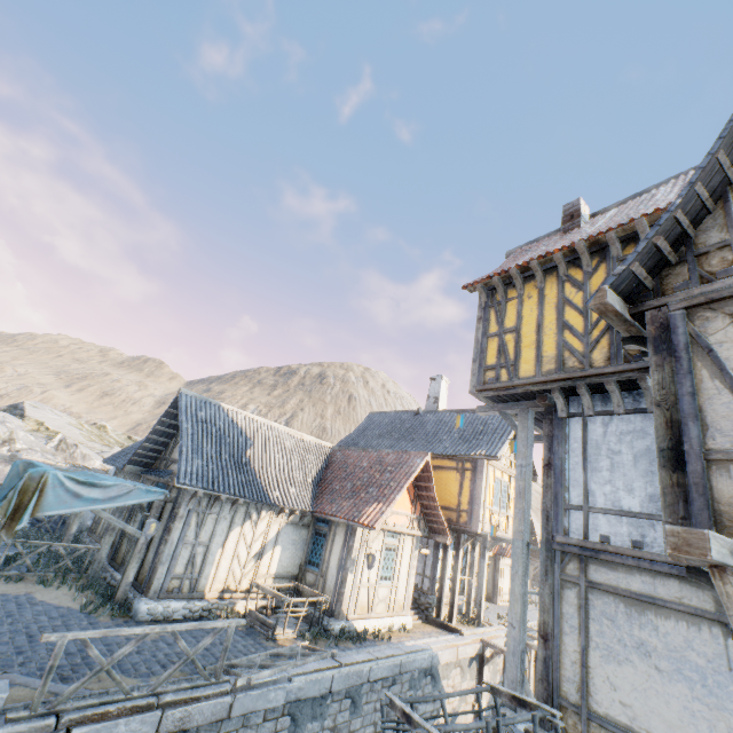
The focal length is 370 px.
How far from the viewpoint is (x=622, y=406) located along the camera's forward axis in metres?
6.77

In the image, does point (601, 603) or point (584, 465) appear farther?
point (584, 465)

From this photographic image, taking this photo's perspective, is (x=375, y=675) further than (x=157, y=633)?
Yes

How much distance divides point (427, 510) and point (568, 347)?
33.2 feet

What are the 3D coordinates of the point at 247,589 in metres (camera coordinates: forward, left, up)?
(12.12, 3.92, -7.36)

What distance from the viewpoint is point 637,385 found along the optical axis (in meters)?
6.78

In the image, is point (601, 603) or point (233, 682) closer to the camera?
point (601, 603)

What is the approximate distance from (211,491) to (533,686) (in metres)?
18.7

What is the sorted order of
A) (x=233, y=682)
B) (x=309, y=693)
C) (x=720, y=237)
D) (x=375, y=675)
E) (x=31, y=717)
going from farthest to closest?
(x=375, y=675) > (x=309, y=693) > (x=233, y=682) > (x=31, y=717) > (x=720, y=237)

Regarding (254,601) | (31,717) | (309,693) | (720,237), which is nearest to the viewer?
(720,237)

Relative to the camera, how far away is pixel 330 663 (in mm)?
9125

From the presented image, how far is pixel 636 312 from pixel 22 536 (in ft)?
67.8

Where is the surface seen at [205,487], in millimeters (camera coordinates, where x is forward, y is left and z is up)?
(10930, 4799, -3603)

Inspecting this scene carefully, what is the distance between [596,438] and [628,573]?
7.42ft

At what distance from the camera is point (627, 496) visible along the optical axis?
6293 mm

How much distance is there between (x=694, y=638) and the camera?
5086 millimetres

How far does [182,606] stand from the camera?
407 inches

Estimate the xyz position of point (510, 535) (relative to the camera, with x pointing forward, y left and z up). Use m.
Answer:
(17.52, -6.87, -8.07)

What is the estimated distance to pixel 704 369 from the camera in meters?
4.22

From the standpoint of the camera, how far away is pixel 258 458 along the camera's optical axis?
45.2 ft

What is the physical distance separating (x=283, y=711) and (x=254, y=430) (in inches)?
344

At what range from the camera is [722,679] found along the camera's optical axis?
15.6 ft

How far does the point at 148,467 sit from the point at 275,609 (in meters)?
7.08
